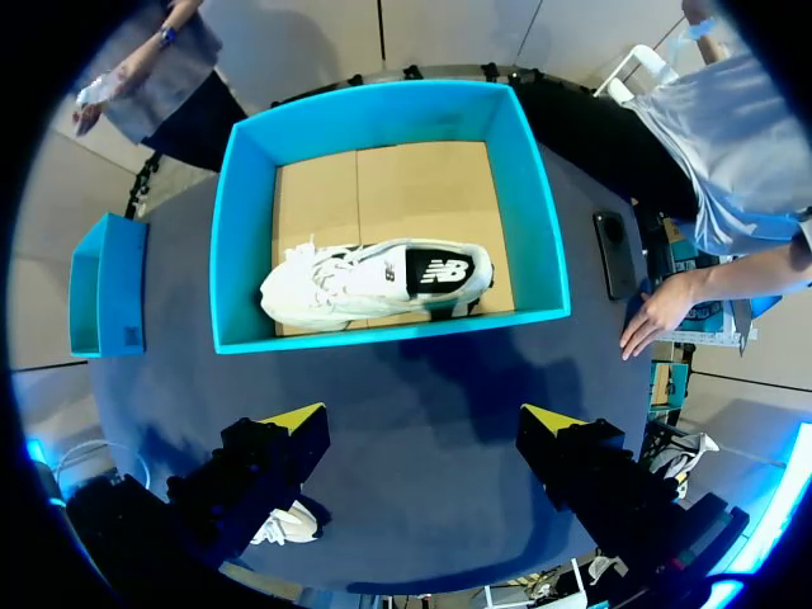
Suppose I rotate this shot 90° counterclockwise to make it portrait. Will the shoe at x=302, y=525 sit lower or higher in the frame than the dark phone?
Answer:
lower
From the camera's view, which side of the white sneaker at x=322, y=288 should you push, right or left, to slide it toward the dark phone?
Answer:
left
